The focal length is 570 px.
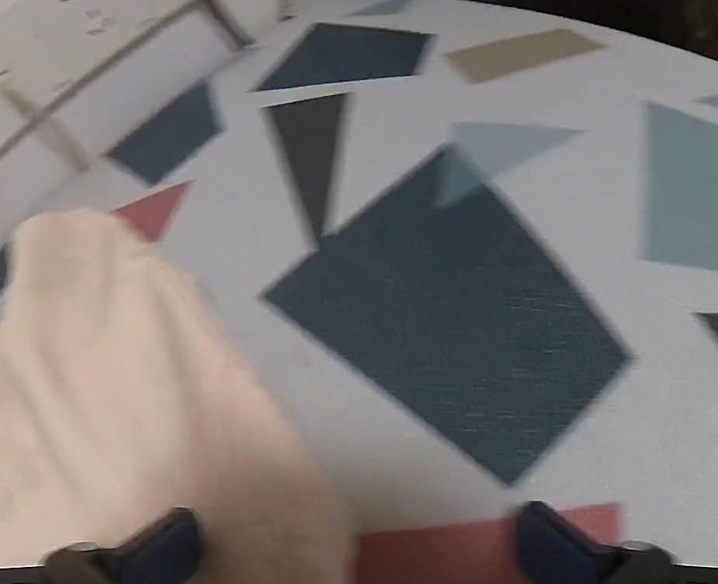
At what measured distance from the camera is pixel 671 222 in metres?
0.206

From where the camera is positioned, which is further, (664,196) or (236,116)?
(236,116)

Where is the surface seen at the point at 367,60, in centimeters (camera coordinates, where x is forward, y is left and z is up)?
(36.8, -0.6, 15.6)

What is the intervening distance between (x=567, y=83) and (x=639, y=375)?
0.181 metres

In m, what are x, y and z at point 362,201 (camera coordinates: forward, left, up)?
(0.270, -0.001, 0.042)

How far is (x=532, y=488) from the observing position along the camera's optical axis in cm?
15.9

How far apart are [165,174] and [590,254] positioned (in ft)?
0.877

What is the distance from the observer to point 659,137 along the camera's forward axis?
23.9 centimetres

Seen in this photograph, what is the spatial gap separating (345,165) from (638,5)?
216 millimetres

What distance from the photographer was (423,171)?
10.65 inches

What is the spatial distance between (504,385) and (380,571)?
72 millimetres

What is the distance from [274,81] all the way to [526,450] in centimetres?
32.0

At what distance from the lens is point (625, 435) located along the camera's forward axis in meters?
0.160

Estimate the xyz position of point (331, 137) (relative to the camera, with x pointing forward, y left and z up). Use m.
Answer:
(0.315, 0.015, 0.086)

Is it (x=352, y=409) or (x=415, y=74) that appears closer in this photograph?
(x=352, y=409)

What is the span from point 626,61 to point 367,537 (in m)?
0.279

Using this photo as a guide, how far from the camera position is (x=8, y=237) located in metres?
0.412

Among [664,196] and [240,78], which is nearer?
[664,196]

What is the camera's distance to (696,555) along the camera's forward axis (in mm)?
129

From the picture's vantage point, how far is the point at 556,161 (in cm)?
24.7

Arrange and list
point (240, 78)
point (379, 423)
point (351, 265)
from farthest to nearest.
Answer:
point (240, 78), point (351, 265), point (379, 423)

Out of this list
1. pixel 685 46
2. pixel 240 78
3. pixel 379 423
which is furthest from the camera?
pixel 240 78

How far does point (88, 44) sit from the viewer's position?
39.2 centimetres
